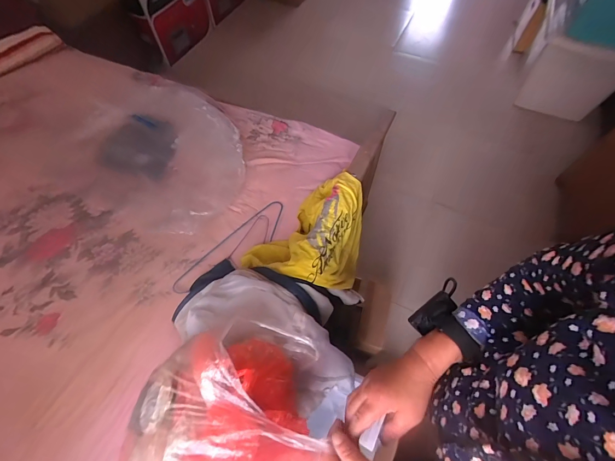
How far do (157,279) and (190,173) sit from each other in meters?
0.369

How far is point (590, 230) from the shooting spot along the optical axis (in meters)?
1.520

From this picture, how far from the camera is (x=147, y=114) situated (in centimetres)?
115.2

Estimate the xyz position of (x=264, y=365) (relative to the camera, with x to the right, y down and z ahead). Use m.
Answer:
(-0.071, 0.225, 0.508)

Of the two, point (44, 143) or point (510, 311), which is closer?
point (510, 311)

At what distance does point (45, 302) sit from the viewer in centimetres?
84.9

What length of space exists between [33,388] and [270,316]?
0.646m

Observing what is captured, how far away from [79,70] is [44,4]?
0.938 m

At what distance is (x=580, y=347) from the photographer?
24.6 centimetres

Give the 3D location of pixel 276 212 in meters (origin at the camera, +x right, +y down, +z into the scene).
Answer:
(-0.103, -0.060, 0.997)

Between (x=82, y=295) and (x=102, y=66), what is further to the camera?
(x=102, y=66)

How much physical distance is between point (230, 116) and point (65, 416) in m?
1.086

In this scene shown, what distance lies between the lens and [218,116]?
3.829ft

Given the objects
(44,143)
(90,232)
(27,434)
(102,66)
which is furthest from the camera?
(102,66)

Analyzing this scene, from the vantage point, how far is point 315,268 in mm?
688

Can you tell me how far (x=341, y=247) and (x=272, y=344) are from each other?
315mm

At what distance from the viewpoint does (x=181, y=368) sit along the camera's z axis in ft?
1.499

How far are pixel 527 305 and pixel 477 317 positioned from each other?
2.35 inches

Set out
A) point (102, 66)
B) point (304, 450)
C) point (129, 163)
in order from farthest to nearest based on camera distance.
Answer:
1. point (102, 66)
2. point (129, 163)
3. point (304, 450)

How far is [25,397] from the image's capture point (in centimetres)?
73.5

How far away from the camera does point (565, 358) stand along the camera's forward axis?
0.781 feet

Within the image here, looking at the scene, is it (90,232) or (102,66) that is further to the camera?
(102,66)

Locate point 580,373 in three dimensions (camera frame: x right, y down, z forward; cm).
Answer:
(19.9, 10.4, 22.2)
